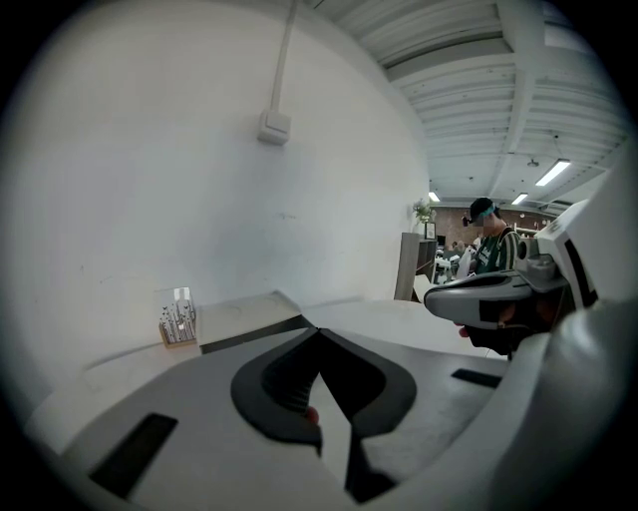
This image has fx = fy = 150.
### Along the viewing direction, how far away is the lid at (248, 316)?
0.325 metres

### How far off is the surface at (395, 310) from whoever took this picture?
0.498 metres

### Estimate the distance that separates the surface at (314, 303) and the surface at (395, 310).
0.306 metres

